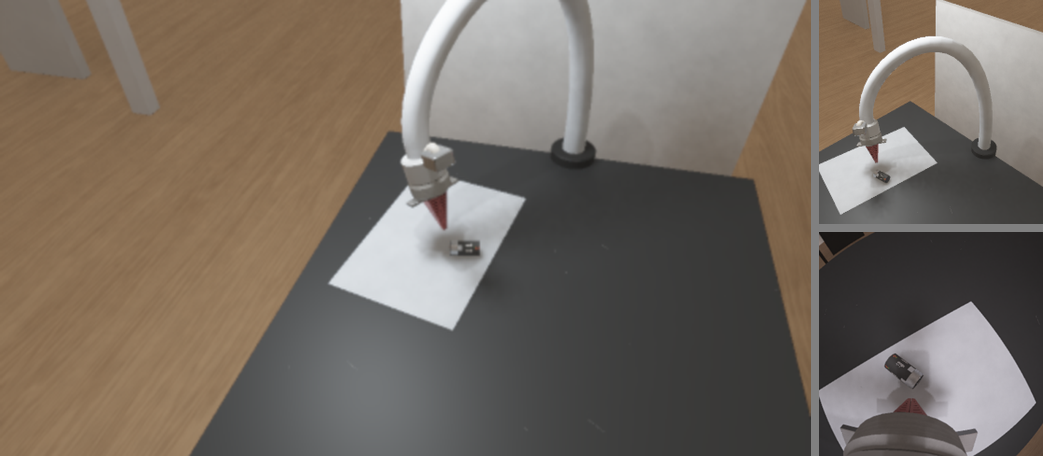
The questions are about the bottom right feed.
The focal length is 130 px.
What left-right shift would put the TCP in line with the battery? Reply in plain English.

The side offset from the fingertips to the battery works out to 1.1 cm to the left.

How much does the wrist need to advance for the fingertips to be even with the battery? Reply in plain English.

The approach-axis offset between the TCP and the battery is 2.4 cm.

